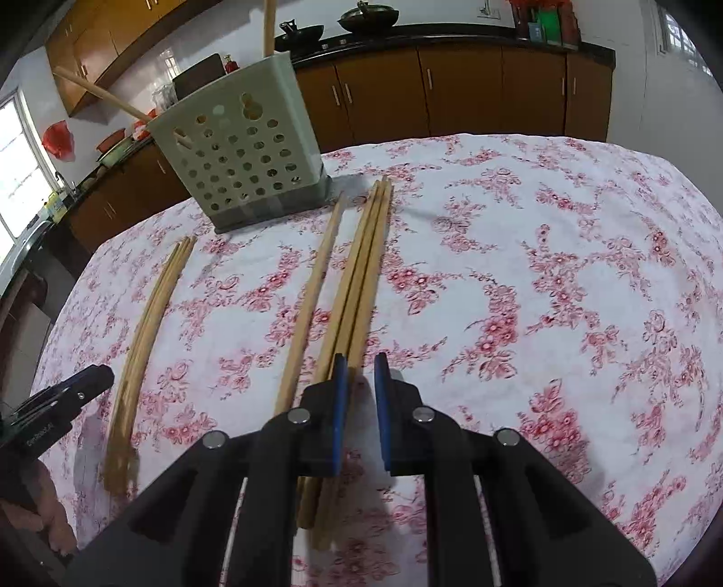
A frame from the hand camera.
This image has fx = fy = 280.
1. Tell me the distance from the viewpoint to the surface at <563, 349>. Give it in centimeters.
11.6 cm
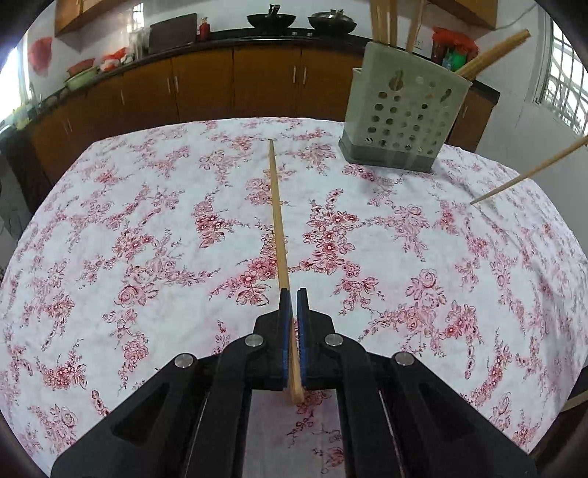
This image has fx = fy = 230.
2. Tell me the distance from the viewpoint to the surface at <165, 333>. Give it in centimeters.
11.6 cm
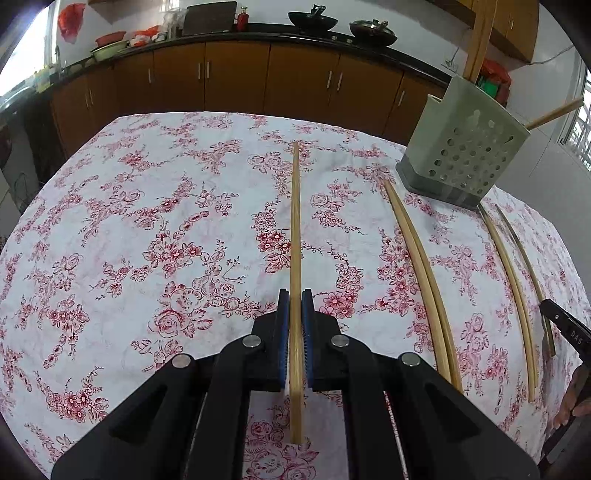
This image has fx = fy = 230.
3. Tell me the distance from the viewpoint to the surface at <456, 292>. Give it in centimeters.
15.3 cm
